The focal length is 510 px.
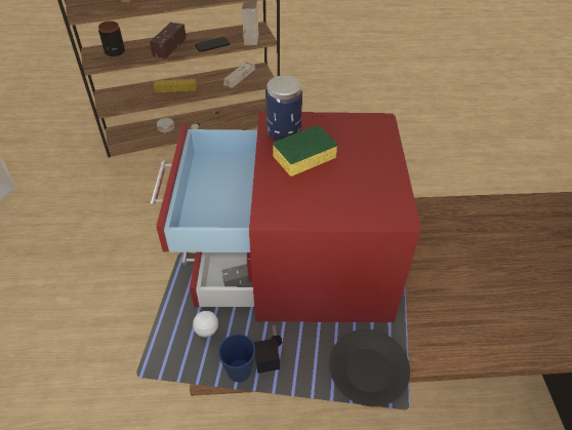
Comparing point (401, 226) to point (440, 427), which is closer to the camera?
point (401, 226)

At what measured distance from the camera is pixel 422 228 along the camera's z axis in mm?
1341

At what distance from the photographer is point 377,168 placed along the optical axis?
103.6 cm

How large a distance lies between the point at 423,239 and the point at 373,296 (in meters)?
0.311

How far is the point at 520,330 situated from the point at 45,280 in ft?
5.487

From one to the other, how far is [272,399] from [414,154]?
4.501 ft

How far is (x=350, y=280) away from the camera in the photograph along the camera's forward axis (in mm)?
1039

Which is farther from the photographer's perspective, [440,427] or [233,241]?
[440,427]

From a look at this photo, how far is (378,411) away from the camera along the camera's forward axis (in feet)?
5.489

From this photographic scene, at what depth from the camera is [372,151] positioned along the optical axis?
107.1cm

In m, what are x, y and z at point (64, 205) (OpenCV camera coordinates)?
(-0.964, -0.042, 2.260)

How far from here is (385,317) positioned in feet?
3.749

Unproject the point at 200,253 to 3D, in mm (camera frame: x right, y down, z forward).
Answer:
(-191, 86, 1163)

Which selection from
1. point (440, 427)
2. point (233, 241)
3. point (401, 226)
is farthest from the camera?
point (440, 427)

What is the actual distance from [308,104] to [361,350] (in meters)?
1.881

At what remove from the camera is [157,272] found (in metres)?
2.027

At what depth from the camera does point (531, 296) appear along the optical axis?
120.4 cm
